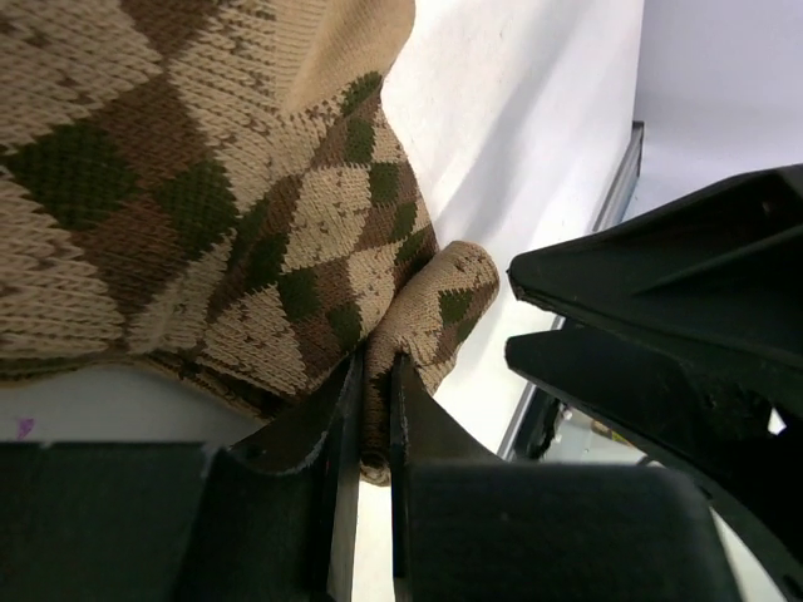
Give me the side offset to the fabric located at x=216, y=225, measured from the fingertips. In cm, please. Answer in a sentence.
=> To line the gripper up with the fabric located at x=216, y=225, it needs to move 2.4cm to the left.
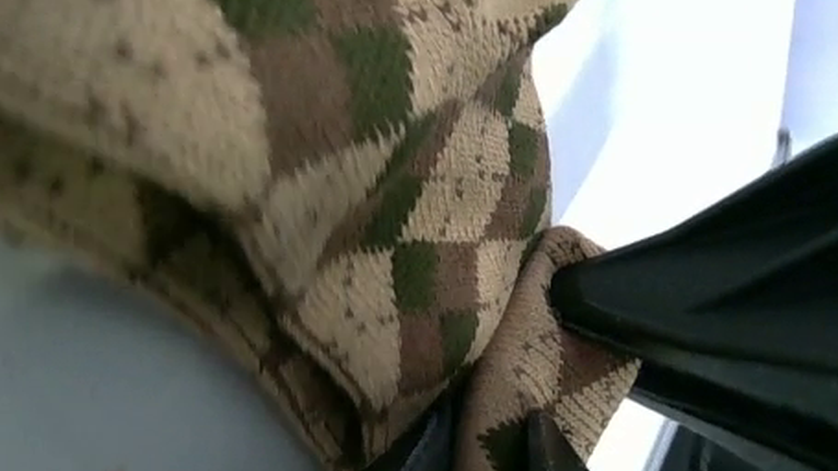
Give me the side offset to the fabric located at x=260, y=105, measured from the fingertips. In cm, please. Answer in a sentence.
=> To line the gripper up with the fabric located at x=260, y=105, it needs to move 2.0cm to the left.
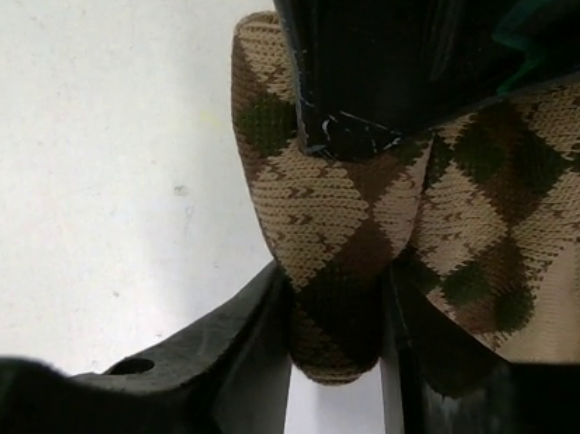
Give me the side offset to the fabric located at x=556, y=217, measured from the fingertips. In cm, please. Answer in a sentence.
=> To line the gripper up with the fabric located at x=556, y=217, it needs to move 5.2cm to the right.
